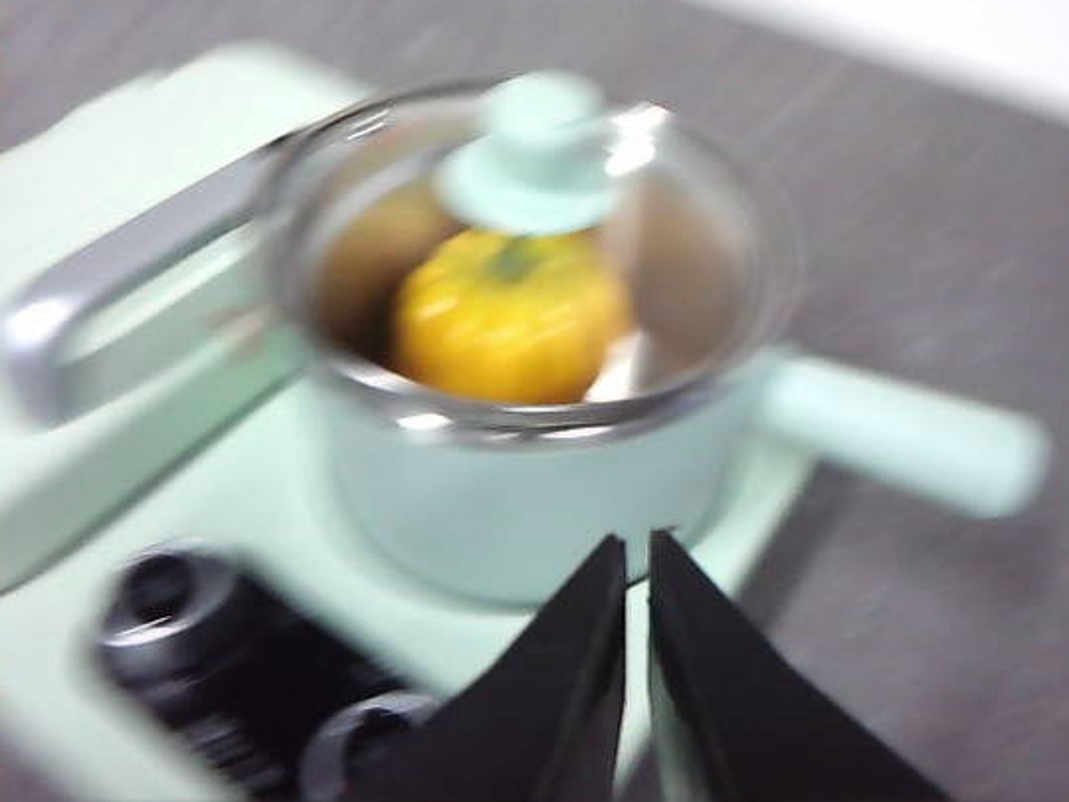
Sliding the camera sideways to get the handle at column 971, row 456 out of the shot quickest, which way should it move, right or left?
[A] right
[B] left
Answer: B
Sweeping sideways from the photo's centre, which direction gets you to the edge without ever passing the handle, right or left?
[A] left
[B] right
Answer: A
